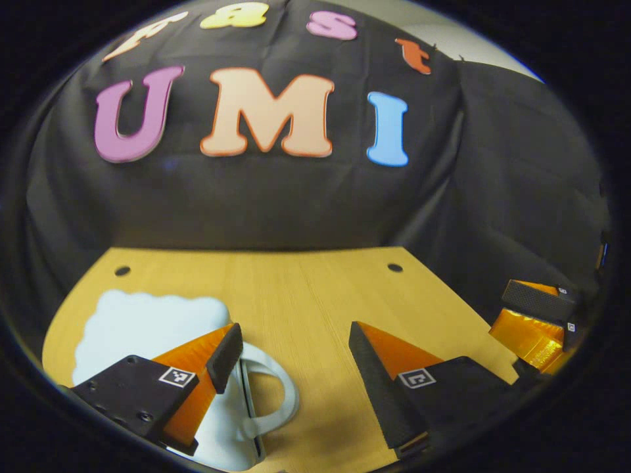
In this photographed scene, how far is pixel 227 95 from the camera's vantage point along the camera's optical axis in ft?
1.182

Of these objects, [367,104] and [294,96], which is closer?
[294,96]

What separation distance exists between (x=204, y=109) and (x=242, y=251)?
0.472m

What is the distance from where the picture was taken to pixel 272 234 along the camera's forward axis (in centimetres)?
60.7

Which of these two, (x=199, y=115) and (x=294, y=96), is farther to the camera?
(x=294, y=96)

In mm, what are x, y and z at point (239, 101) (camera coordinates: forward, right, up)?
(380, -171, 369)

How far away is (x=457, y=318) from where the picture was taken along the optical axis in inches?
16.94

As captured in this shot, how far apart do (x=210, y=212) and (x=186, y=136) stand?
0.241 m

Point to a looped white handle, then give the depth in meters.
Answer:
(279, 394), 0.227 meters

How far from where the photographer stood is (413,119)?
54.5 cm

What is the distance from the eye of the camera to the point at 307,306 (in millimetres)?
439

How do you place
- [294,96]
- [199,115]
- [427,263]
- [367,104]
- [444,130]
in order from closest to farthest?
[199,115], [294,96], [367,104], [444,130], [427,263]

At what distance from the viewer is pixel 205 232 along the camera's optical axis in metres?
0.541

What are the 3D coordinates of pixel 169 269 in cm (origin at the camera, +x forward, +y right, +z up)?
(46.6, -39.3, -10.0)

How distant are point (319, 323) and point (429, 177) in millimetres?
668

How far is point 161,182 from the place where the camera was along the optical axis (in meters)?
0.421

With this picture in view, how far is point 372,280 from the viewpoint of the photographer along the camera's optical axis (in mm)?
563

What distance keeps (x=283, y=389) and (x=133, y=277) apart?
486 mm

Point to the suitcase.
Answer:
(141,322)
